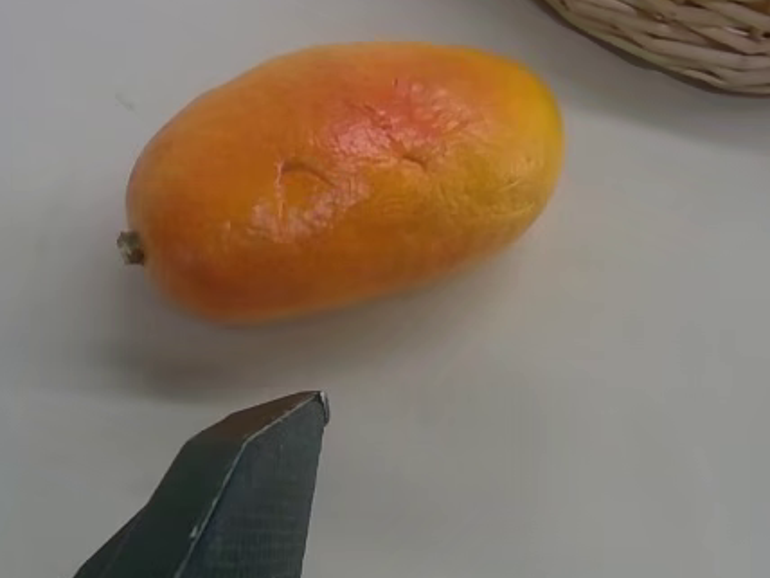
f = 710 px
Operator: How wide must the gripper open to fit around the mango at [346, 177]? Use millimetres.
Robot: 53 mm
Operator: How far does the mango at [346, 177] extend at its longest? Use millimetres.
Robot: 95 mm
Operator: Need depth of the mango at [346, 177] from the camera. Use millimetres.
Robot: 130 mm
